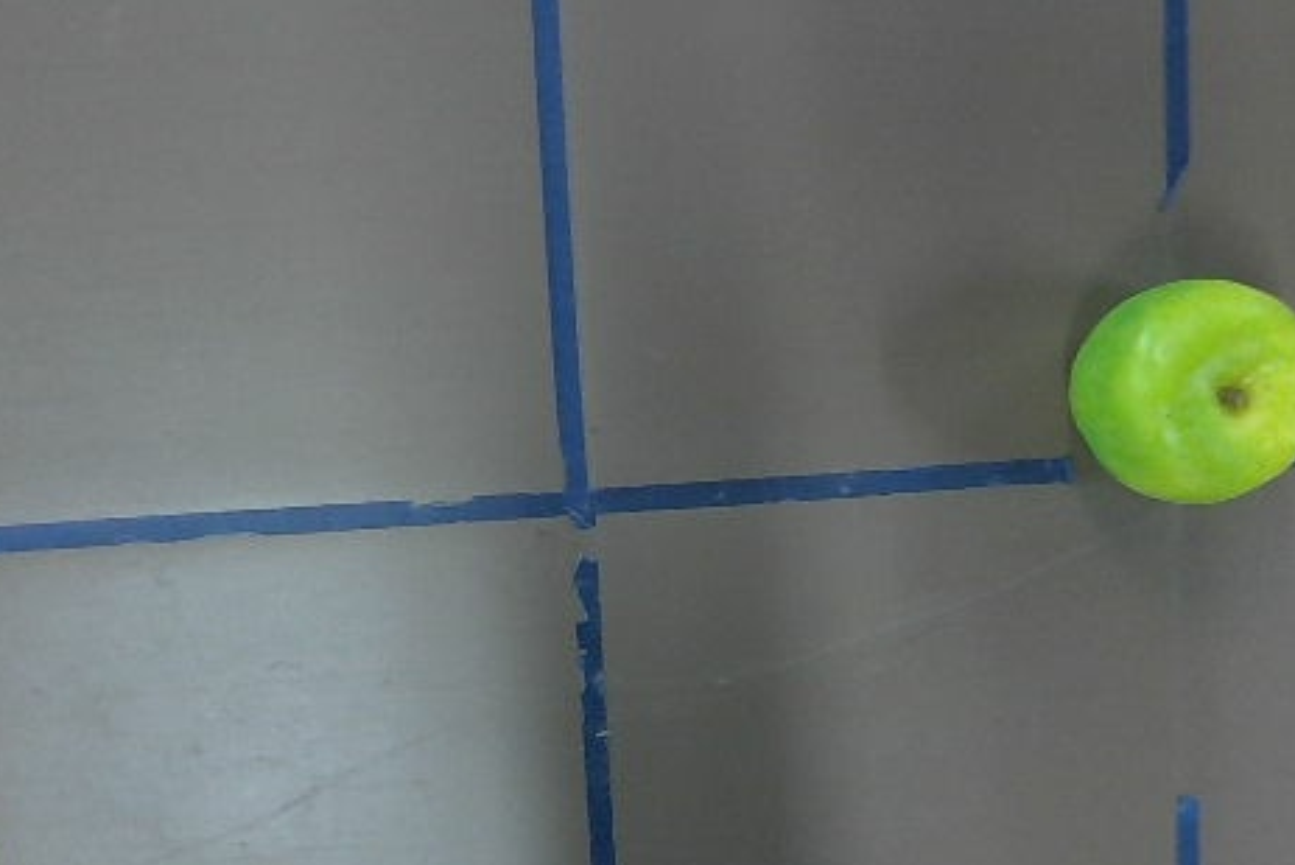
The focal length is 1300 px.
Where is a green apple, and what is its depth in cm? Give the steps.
Pixel: (1198, 382)
Edge pixels: (1148, 289), (1250, 492)
Span in the image = √((1250 − 1148)² + (492 − 289)²) = 227 px
Actual span ≈ 7.9 cm
Distance = focal length × actual span ÷ span in the image = 1300 × 7.9 ÷ 227 = 45.2 cm
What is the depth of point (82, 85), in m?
0.466
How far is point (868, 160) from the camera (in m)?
0.491
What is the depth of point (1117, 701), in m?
0.518
